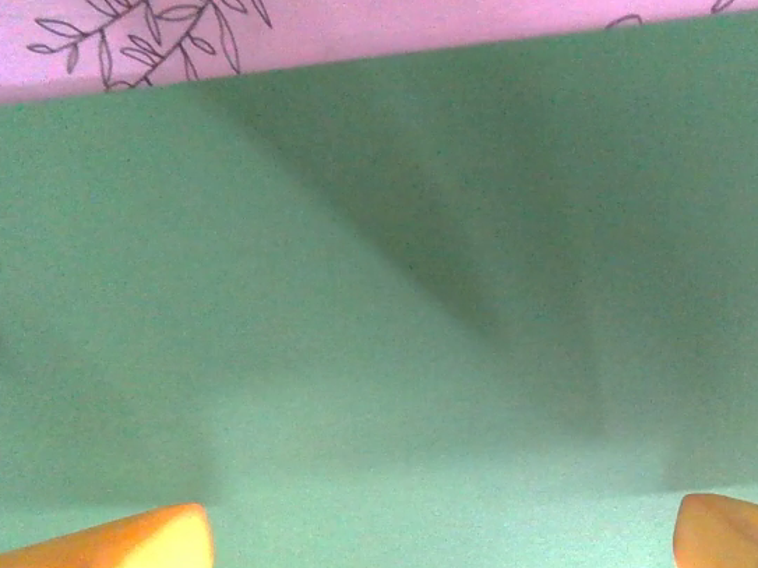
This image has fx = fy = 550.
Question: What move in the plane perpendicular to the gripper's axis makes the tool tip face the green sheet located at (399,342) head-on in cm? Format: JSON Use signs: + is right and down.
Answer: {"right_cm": -0.7, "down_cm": -2.9}

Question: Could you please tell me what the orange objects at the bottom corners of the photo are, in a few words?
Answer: Likely the gripper's finger tips

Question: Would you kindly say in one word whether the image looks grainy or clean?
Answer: Grainy

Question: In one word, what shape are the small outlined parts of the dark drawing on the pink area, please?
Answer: Leaf-shaped

